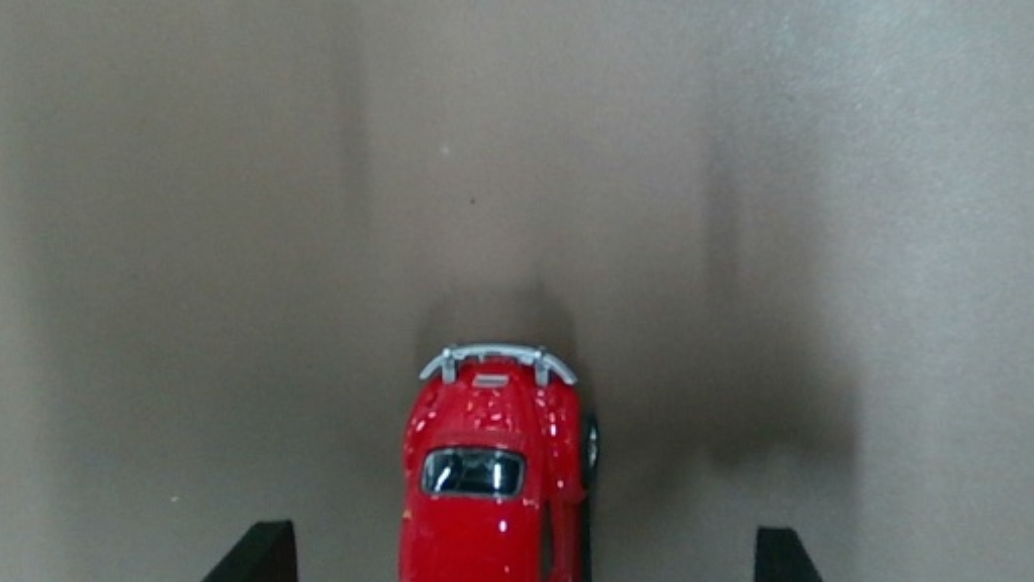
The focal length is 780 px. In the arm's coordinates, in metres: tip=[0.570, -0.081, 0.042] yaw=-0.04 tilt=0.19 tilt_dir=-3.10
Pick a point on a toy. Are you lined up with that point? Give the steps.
Toy: pixel (501, 445)
Where the gripper would land: (533, 546)
Gap right in the picture ≈ -0.006 m
Gap up in the picture ≈ 0.022 m
Picture right, in the arm's axes = (cos(yaw), sin(yaw)) = (cos(-0.04), sin(-0.04)) = (0.999, -0.040)
Picture up, in the arm's axes = (-sin(yaw), cos(yaw)) = (0.040, 0.999)
Move = gap right × picture right + gap up × picture up = -0.006 × (0.999, -0.040) + 0.022 × (0.040, 0.999) = (-0.005, 0.022) m
Target = tip + move = (0.570, -0.081) + (-0.005, 0.022) = (0.565, -0.059) m
Length of the move = √((-0.005)² + 0.022²) = 0.023 m
Lined up (within 0.02 m)? 0.023 ≥ 0.02, so no
